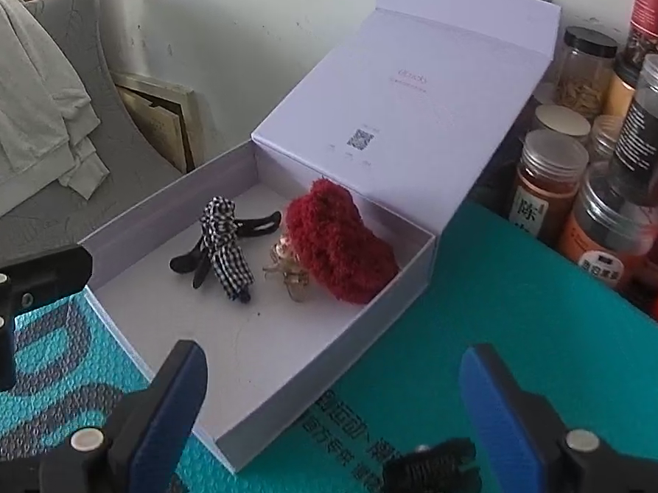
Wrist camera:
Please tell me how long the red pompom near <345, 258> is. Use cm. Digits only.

9.3

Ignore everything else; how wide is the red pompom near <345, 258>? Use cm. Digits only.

5.5

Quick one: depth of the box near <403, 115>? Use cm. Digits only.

41.5

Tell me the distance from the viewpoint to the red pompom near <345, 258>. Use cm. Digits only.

32.5

